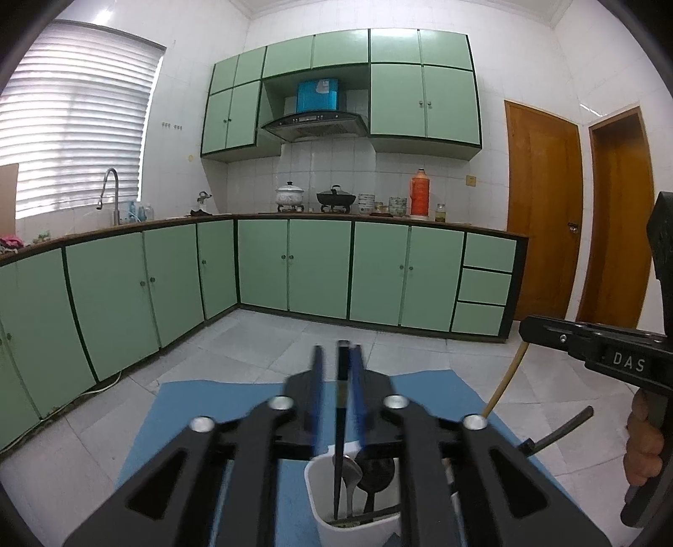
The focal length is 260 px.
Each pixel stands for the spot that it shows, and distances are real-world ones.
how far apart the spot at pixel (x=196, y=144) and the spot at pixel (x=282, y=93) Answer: Approximately 0.92 meters
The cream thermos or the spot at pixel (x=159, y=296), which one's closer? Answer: Not found
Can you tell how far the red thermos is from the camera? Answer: Approximately 1.51 meters
